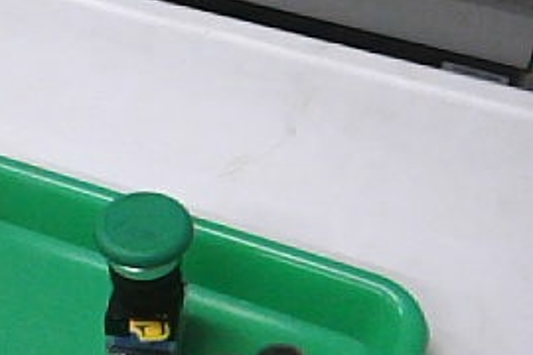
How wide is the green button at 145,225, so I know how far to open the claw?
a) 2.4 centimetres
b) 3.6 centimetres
b) 3.6 centimetres
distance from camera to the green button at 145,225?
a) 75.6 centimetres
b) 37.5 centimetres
b) 37.5 centimetres
